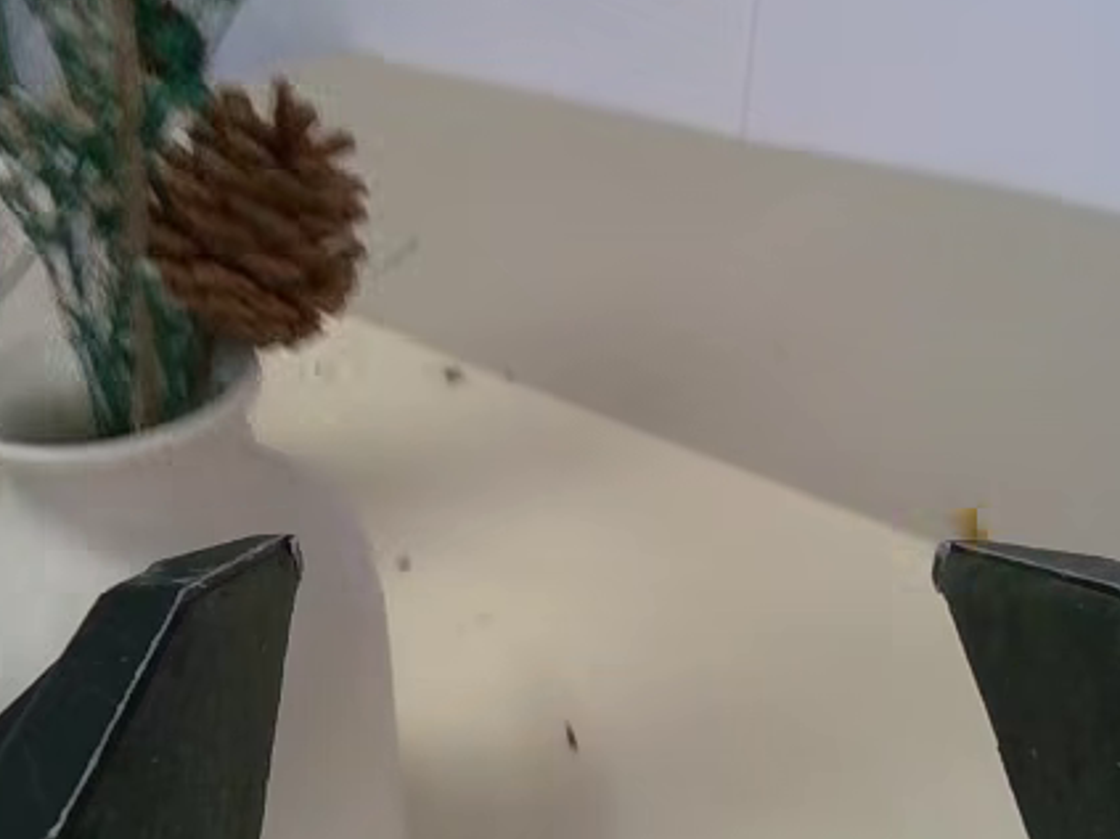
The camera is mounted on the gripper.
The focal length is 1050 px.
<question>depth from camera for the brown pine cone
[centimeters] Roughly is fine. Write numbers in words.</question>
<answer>sixteen centimetres</answer>
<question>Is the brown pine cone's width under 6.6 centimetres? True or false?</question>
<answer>true</answer>
